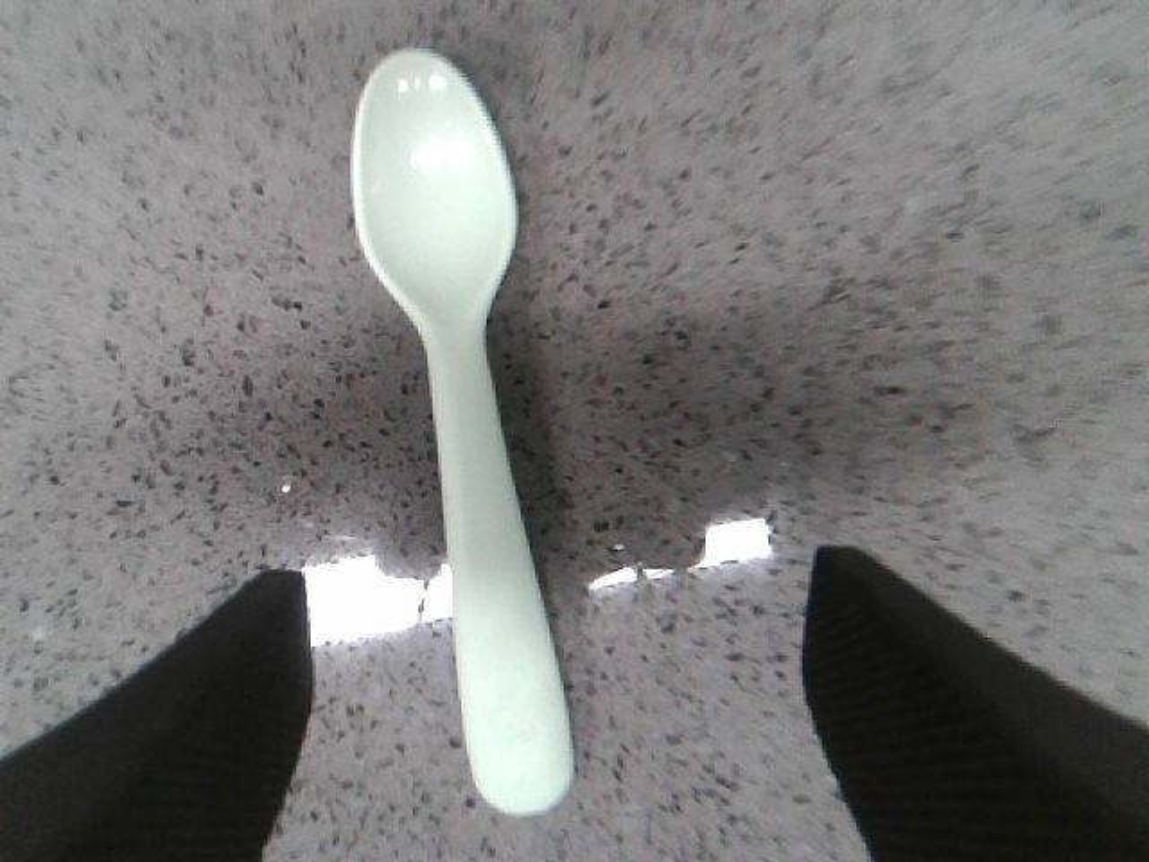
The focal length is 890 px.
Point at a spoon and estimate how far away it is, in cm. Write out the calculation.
Pixel: (471, 449)
Endpoints: (418, 50), (502, 812)
Apparent size = √((502 − 418)² + (812 − 50)²) = 767 px
Actual size ≈ 16.5 cm
Depth = focal length × actual size ÷ apparent size = 890 × 16.5 ÷ 767 = 19.1 cm
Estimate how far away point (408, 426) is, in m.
0.200
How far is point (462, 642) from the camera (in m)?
0.195
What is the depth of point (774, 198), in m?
0.199
